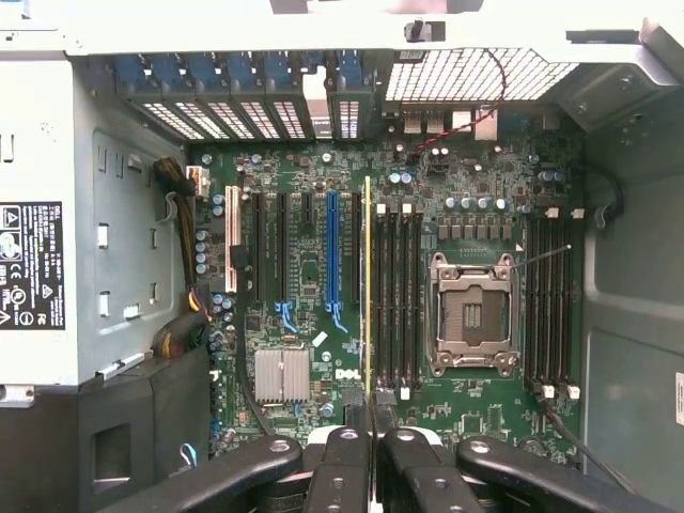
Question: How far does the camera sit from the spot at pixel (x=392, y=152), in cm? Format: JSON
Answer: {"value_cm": 34.8}

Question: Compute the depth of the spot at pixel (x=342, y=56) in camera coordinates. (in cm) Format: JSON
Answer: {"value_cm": 22.4}

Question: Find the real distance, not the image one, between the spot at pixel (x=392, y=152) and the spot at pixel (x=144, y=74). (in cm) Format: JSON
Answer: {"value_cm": 19.1}

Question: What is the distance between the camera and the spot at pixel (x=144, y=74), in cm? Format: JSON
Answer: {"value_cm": 23.7}

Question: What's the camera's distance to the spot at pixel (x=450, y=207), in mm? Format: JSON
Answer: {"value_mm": 347}

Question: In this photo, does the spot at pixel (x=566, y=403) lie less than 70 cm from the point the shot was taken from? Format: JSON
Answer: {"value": true}

